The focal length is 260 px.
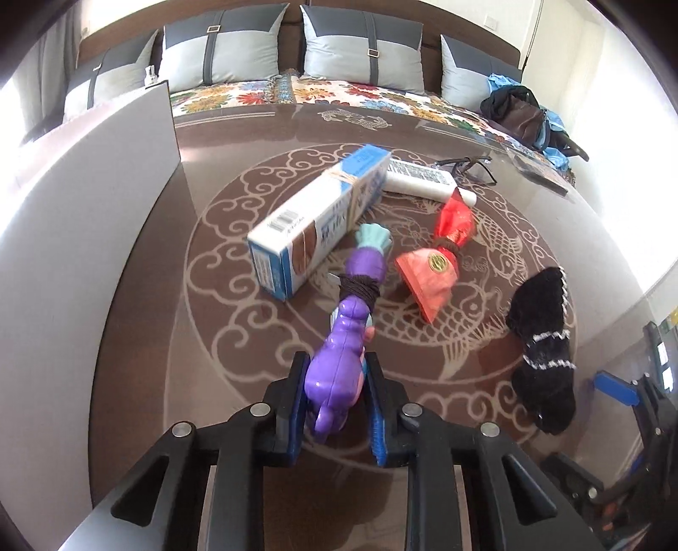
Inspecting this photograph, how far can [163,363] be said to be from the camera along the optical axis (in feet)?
0.39

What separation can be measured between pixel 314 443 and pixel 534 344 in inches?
5.32

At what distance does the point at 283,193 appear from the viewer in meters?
0.21

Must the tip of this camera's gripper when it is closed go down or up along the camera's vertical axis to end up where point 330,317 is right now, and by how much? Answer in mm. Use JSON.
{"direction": "up", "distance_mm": 21}

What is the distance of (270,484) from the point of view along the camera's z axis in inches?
3.72

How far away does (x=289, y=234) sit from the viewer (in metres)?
0.12

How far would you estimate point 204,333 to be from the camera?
132 millimetres

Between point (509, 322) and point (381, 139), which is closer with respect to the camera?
point (509, 322)

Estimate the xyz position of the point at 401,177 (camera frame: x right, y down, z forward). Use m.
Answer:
(0.063, -0.106, 0.216)

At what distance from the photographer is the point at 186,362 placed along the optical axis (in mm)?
121

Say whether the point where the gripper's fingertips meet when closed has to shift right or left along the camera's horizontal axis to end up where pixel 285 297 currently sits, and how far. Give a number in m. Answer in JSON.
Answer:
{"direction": "left", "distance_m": 0.026}

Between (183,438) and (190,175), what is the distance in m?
0.24

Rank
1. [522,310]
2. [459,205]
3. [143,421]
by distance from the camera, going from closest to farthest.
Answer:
1. [143,421]
2. [522,310]
3. [459,205]

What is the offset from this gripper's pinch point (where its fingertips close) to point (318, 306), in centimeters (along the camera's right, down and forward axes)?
(-0.8, -2.7, 2.0)

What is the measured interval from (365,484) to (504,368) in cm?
11.3

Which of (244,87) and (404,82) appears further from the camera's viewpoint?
(404,82)

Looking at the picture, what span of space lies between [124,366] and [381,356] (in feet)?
0.49

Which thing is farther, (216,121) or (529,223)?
(216,121)

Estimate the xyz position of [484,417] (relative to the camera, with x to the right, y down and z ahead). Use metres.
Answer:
(0.089, 0.073, 0.121)

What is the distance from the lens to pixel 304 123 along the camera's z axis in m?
0.31

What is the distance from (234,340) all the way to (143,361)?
0.192 ft

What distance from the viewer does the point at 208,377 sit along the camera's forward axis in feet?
0.39

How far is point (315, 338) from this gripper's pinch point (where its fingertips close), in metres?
0.02

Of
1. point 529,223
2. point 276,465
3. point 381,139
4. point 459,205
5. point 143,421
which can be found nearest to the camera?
point 276,465

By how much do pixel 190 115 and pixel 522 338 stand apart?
1.767 feet

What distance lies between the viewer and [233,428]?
67 millimetres

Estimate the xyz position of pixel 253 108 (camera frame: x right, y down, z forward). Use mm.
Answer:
(-133, -311, 343)
